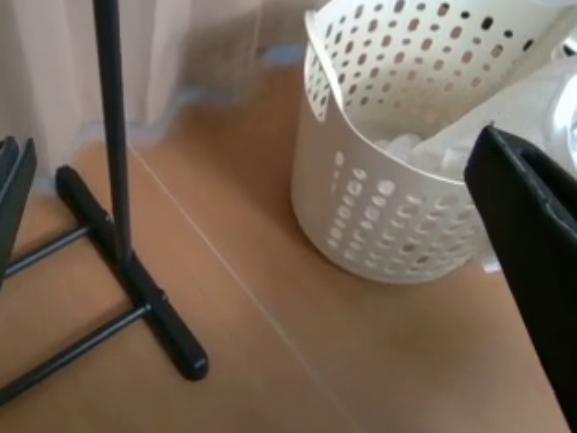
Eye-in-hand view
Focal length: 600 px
The depth offset of the spot at pixel (434, 295) relative to the spot at pixel (362, 187) is 232 mm.
Looking through the camera, the spot at pixel (155, 70) is about 934 mm away.
The distance from the camera to the spot at pixel (294, 345) is 906 mm.
The spot at pixel (155, 70) and the spot at pixel (434, 295) are 565 mm apart.
Seen from the camera, of the spot at pixel (482, 98) and the spot at pixel (382, 422) the further one is the spot at pixel (482, 98).
The straight-line distance between the spot at pixel (294, 345) and the spot at pixel (89, 37) is 548 mm.
The distance from the camera to the spot at pixel (89, 37) is 859 mm.
